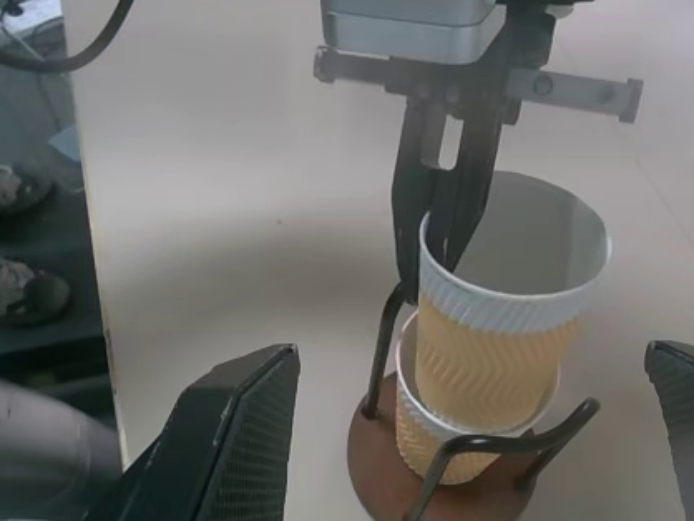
### what depth is the surface at (135, 150) at
Measure in millimetres.
461 mm.

### Is the surface at (533, 229) nearer to the camera than the surface at (246, 296), or the other way round?
The surface at (533, 229).

### How far off is the surface at (34, 478) from whoever took this picture in millimetres?
515 mm.

